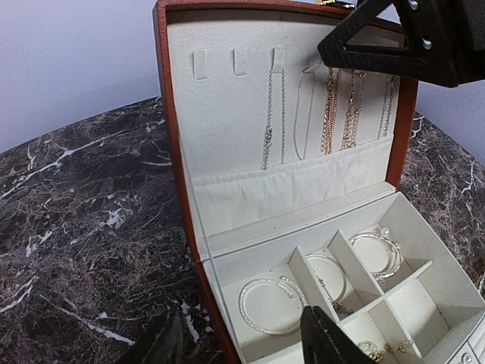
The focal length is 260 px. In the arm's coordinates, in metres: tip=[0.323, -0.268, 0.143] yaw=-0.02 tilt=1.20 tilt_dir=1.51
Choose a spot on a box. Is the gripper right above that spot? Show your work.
Box: at (289, 145)
Going straight down, the gripper lands at: (230, 346)
Offset right in the picture ≈ 0.038 m
Offset up in the picture ≈ 0.126 m
Picture right, in the arm's axes = (cos(yaw), sin(yaw)) = (cos(-0.02), sin(-0.02)) = (1.000, -0.020)
Picture up, in the arm's axes = (-sin(yaw), cos(yaw)) = (0.020, 1.000)
Move = offset right · picture right + offset up · picture up = 0.038 · (1.000, -0.020) + 0.126 · (0.020, 1.000) = (0.041, 0.125) m
New position = tip + move = (0.323, -0.268) + (0.041, 0.125) = (0.364, -0.143) m
Length of the move = √(0.041² + 0.125²) = 0.132 m
Lined up (within 0.02 m)? 0.132 ≥ 0.02, so no
